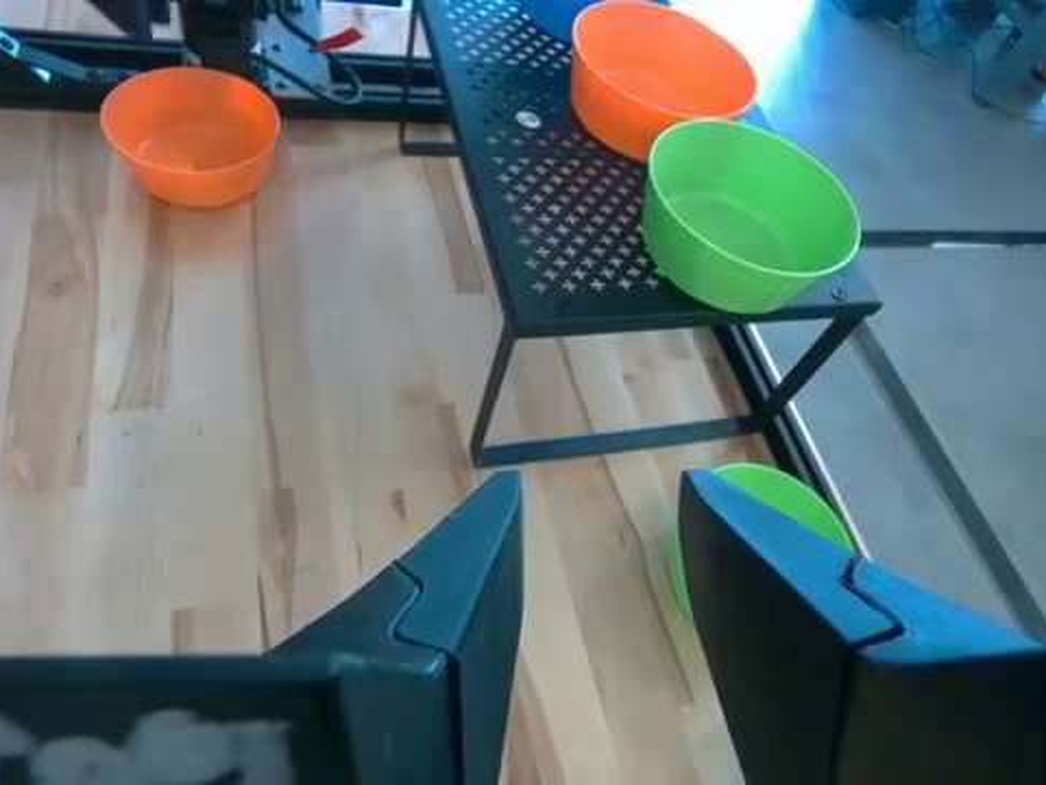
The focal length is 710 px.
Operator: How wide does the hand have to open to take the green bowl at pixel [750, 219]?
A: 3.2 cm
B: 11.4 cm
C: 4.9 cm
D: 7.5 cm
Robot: B
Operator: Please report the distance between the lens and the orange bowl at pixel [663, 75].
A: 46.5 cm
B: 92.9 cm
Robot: A
